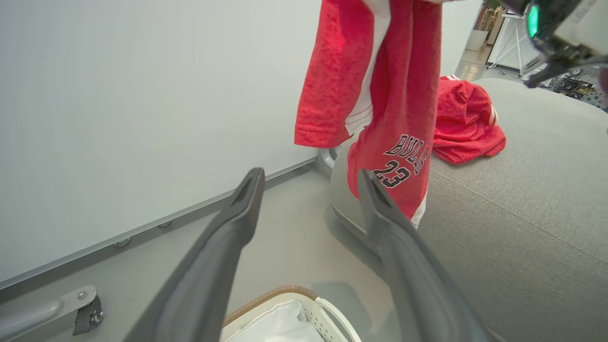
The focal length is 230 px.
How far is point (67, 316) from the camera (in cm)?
45.2
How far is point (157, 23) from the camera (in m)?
0.416
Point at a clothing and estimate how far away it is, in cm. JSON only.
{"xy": [391, 75], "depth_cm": 18.0}
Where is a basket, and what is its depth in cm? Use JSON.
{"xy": [317, 307], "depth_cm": 39.7}
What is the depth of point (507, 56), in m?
3.248
